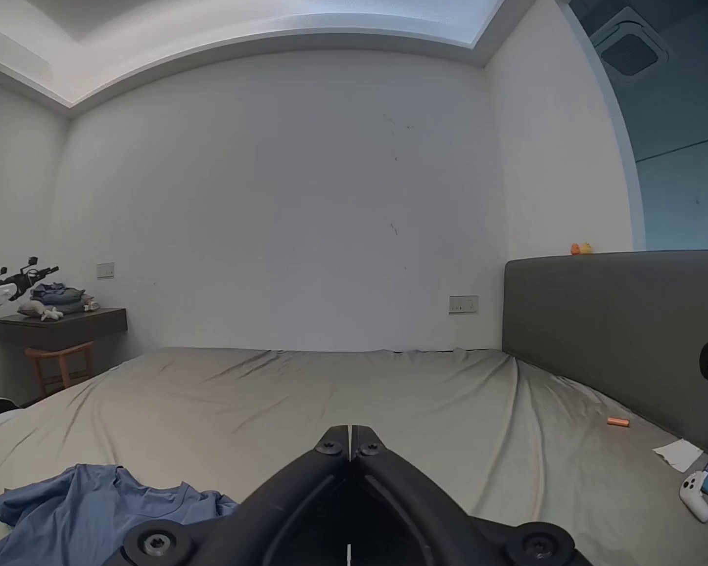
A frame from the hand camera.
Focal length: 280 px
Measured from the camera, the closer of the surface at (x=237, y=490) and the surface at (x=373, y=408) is the surface at (x=237, y=490).
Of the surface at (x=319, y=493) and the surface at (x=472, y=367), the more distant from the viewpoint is the surface at (x=472, y=367).
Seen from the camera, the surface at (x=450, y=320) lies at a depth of 143.8 cm.
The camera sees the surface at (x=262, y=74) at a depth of 134.9 cm.
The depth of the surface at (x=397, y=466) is 7.2 cm.
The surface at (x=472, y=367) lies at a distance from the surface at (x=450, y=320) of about 36.5 cm.
